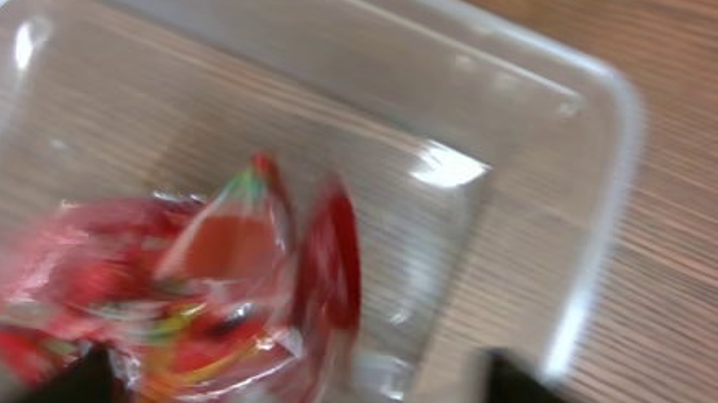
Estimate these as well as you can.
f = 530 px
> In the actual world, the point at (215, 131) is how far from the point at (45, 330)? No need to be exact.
roughly 5 in
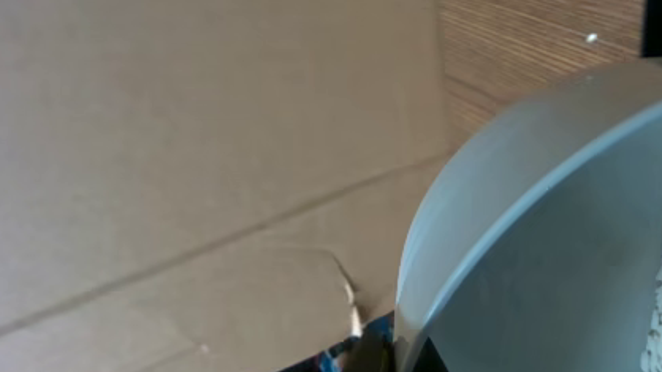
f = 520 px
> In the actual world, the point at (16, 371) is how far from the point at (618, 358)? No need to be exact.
roughly 14 in
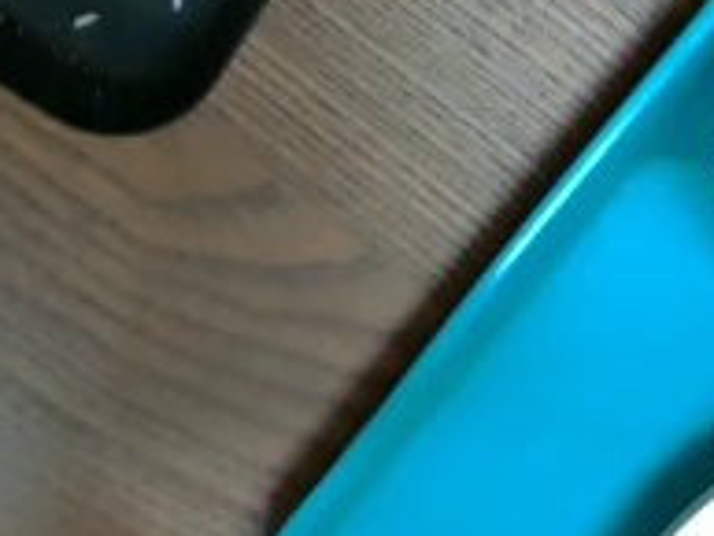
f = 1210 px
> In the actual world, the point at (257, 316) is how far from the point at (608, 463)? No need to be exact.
roughly 4 in
